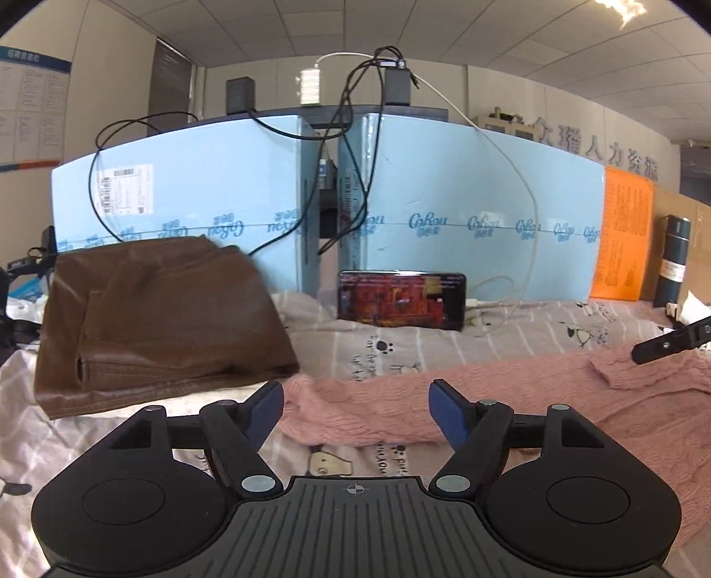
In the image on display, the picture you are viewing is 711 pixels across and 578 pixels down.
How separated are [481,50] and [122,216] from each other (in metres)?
4.04

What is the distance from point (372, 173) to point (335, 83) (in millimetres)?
3976

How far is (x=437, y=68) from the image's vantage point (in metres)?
3.33

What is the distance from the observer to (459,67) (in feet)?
10.87

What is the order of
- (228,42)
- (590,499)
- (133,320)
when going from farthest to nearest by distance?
(228,42), (133,320), (590,499)

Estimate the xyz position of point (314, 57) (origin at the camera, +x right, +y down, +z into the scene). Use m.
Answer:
(-0.530, -3.080, 3.245)

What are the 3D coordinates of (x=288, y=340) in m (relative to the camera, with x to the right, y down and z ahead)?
(-0.062, 0.030, 0.293)

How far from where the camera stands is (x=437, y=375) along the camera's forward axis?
0.29 m

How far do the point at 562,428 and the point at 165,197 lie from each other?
491 mm

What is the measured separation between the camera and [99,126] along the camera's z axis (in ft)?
5.55

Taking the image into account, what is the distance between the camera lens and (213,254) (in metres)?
0.37

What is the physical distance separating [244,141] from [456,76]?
168.96 inches

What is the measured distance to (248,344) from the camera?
0.26m

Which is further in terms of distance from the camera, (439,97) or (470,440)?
(439,97)

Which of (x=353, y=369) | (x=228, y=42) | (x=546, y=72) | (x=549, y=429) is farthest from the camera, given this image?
(x=546, y=72)

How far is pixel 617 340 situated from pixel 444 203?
319 millimetres

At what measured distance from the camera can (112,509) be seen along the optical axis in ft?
0.14

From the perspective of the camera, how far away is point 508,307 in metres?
0.47

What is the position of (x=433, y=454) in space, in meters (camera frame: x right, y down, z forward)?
(0.055, 0.107, 0.218)

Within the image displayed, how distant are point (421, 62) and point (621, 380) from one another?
4417mm

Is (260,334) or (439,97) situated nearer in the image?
(260,334)

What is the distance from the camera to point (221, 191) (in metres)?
0.39

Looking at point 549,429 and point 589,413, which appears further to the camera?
point 589,413
